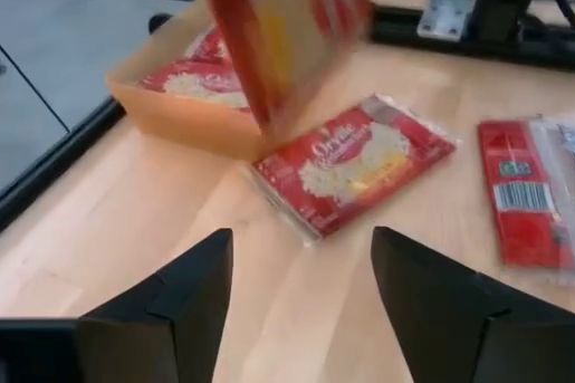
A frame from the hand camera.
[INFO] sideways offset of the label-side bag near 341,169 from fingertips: right: 2.0 inches
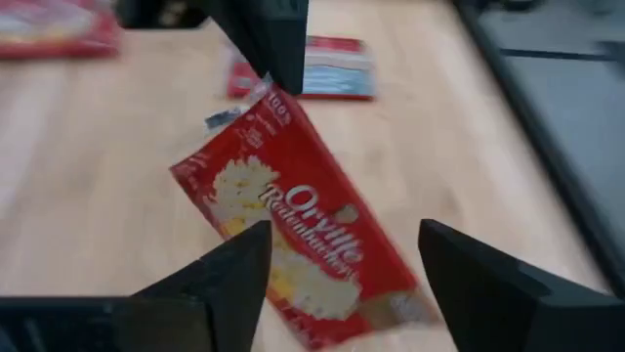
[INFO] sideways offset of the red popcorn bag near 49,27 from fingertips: left: 11.2 inches
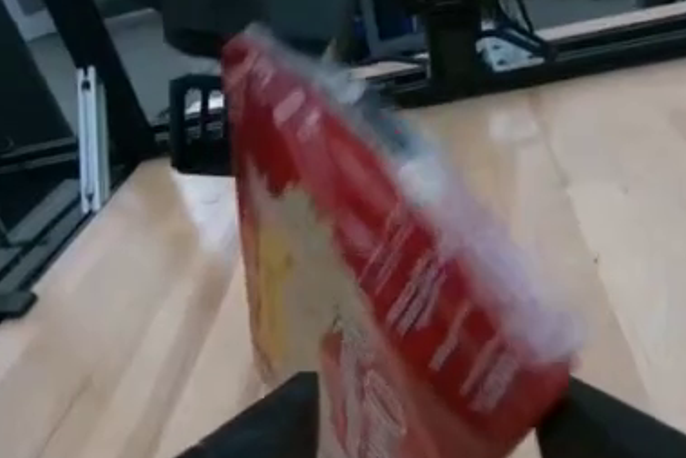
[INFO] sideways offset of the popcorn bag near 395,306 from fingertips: left: 0.2 inches
